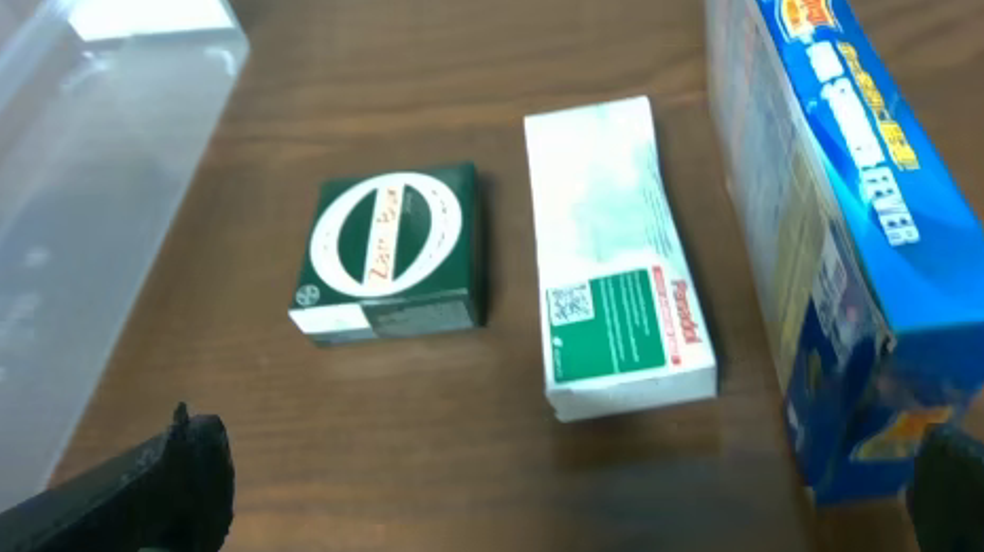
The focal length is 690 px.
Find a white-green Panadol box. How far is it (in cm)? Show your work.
Location: (629, 358)
Endpoints: (537, 270), (679, 247)
Apparent span = √((679 − 537)² + (270 − 247)²) = 144 px
Real span ≈ 4.7 cm
Distance = focal length × real span / apparent span = 690 × 4.7 / 144 = 22.5 cm
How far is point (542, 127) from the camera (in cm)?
27.2
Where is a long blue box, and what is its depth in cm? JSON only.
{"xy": [898, 311], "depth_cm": 12.0}
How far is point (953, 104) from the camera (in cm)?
28.6
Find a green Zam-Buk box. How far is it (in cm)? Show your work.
Location: (390, 280)
Endpoints: (304, 264), (479, 245)
Apparent span = √((479 − 304)² + (264 − 245)²) = 176 px
Real span ≈ 6.3 cm
Distance = focal length × real span / apparent span = 690 × 6.3 / 176 = 24.7 cm
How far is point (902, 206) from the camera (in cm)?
13.2
